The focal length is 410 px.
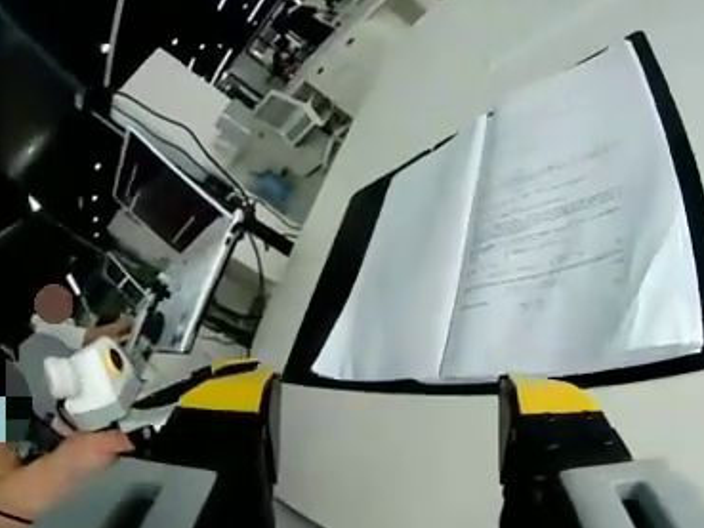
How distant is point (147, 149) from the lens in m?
0.60

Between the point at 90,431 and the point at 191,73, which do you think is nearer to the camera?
the point at 90,431

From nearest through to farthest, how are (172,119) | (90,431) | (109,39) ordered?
(90,431)
(109,39)
(172,119)

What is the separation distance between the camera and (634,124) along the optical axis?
9.28 inches

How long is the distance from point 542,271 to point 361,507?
23.3cm

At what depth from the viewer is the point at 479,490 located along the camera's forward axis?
21.8cm

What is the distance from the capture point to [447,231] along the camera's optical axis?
0.38 m

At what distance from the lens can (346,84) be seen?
275.8 centimetres

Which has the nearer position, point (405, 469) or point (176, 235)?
point (405, 469)

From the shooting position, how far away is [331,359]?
17.51 inches

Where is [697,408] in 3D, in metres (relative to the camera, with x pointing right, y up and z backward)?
(0.164, -0.080, -0.134)

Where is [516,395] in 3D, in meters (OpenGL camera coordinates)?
(0.041, -0.035, -0.094)

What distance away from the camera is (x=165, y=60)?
4115mm

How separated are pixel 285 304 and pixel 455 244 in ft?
1.23

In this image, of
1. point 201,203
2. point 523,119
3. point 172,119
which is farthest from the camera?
point 172,119

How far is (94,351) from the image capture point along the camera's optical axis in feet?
0.98

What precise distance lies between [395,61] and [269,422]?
1031 mm

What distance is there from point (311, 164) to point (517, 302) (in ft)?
11.72

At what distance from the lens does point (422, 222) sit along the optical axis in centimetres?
42.9

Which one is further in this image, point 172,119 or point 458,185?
point 172,119

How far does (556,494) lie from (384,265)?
0.40 m

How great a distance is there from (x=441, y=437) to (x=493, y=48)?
536mm

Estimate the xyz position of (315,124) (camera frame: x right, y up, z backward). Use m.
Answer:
(-0.316, 1.165, -3.248)
